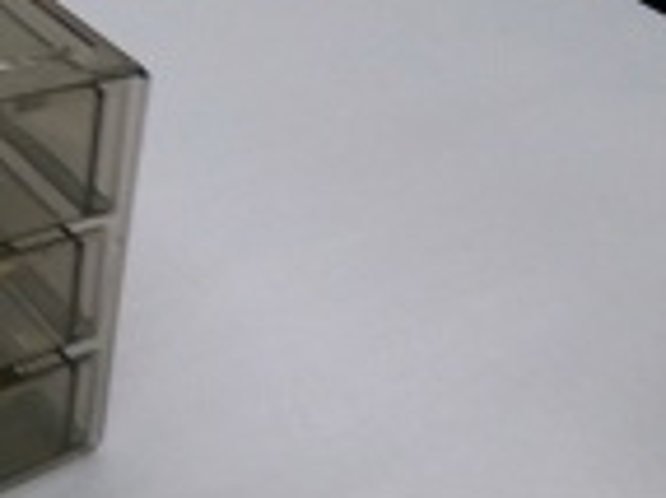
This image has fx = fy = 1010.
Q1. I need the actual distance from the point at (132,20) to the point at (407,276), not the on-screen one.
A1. 0.185 m.

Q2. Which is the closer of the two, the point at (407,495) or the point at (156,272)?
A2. The point at (407,495).

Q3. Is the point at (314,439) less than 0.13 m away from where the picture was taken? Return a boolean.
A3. False

